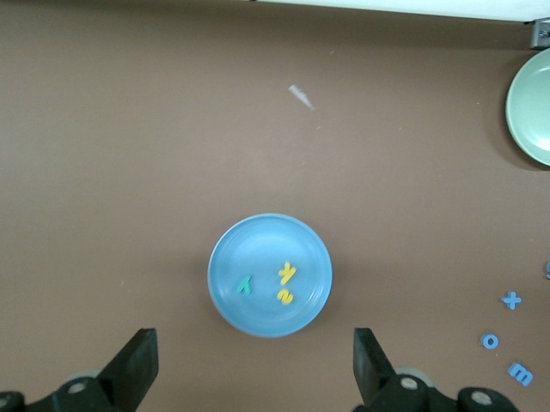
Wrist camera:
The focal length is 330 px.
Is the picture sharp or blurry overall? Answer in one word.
Sharp
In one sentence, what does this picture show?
A robot gripper's two dark fingers are over a brown surface with a blue plate holding small colourful letter-like pieces, more blue pieces to the right, and part of a pale green dish at the edge.
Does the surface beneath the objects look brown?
Yes, it looks brown.
Please report the distance between the lens and pixel (193, 360).
555 mm
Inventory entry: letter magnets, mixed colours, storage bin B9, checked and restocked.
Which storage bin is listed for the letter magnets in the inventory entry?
Bin B9
